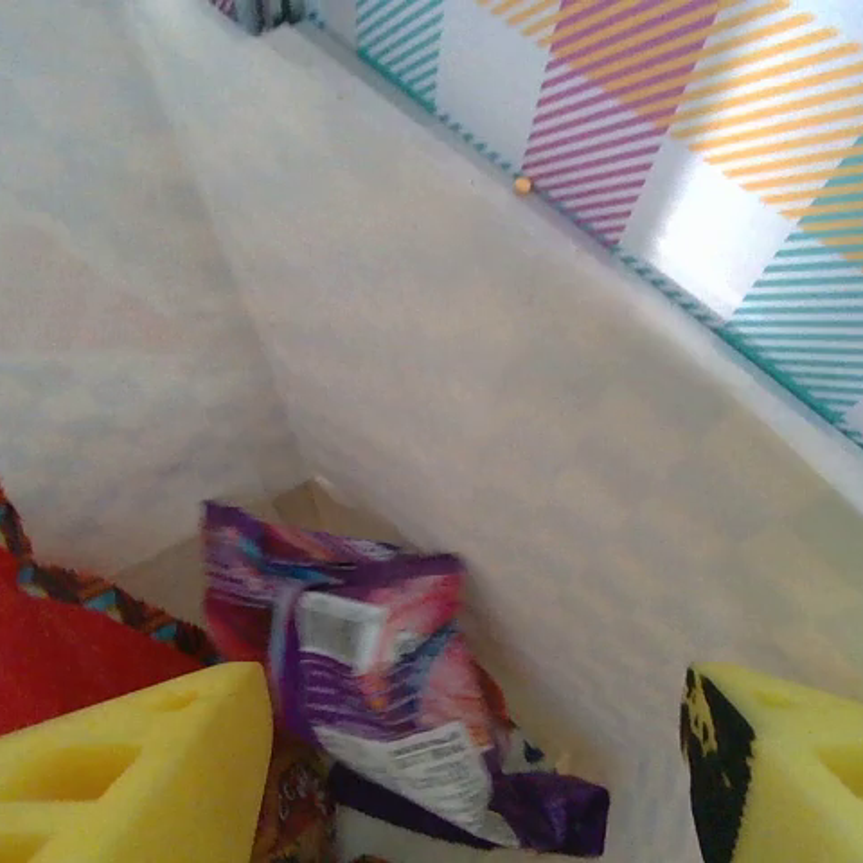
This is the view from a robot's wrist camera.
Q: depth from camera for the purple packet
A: Approx. 18.6 cm
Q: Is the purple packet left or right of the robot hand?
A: Left
